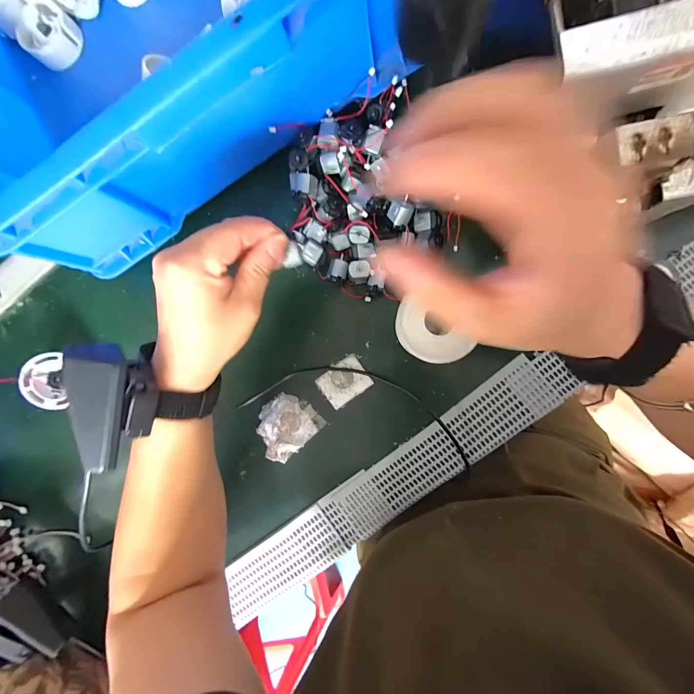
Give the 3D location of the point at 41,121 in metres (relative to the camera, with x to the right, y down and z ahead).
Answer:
(-0.320, -0.236, 0.364)

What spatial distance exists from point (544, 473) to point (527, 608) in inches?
8.29

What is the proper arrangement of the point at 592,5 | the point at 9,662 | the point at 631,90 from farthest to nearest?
the point at 9,662
the point at 592,5
the point at 631,90

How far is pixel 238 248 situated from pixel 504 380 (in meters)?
0.252

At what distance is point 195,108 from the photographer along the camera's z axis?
0.721 feet

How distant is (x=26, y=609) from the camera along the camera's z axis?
31.4cm

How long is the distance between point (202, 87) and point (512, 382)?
321 mm

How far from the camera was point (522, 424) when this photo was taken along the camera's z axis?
1.027 feet

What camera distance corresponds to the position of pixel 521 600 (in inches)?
7.37

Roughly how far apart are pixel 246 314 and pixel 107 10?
0.399 m

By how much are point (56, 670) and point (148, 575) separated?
0.198 metres

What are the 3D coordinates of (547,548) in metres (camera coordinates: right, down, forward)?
(0.119, 0.120, 0.207)

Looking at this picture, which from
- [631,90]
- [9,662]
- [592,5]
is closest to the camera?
[631,90]

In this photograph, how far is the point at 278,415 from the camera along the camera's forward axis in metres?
0.343

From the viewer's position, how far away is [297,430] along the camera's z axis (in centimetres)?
34.1

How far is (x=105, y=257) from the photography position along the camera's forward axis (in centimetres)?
32.9

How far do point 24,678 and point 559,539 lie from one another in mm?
459

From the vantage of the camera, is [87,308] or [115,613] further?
[87,308]

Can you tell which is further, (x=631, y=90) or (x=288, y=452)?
(x=288, y=452)

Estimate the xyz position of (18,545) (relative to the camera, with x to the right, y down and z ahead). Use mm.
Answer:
(-360, 217, 381)

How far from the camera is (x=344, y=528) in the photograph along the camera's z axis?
1.107ft

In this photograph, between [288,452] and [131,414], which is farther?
[288,452]

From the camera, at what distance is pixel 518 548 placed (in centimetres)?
21.4
